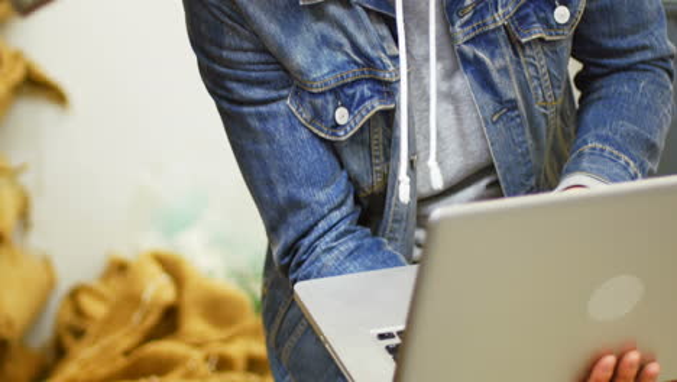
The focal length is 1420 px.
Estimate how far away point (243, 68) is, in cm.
170.9
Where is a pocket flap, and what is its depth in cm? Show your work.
Position in the image: (340, 106)
Endpoints: (295, 115), (394, 96)
Apparent size = √((394 − 295)² + (115 − 96)²) = 101 px
True size ≈ 12.3 cm
Distance from the camera = focal length × true size / apparent size = 1420 × 12.3 / 101 = 172.9 cm
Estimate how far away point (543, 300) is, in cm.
133.3
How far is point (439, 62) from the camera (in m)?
1.787
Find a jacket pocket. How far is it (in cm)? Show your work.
Position in the image: (352, 126)
Endpoints: (329, 88), (385, 187)
Apparent size = √((385 − 329)² + (187 − 88)²) = 114 px
True size ≈ 13.9 cm
Distance from the camera = focal length × true size / apparent size = 1420 × 13.9 / 114 = 173.1 cm
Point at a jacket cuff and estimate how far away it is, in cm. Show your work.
Position in the image: (602, 164)
Endpoints: (569, 159), (640, 172)
Apparent size = √((640 − 569)² + (172 − 159)²) = 72 px
True size ≈ 9.0 cm
Distance from the camera = focal length × true size / apparent size = 1420 × 9.0 / 72 = 177.5 cm
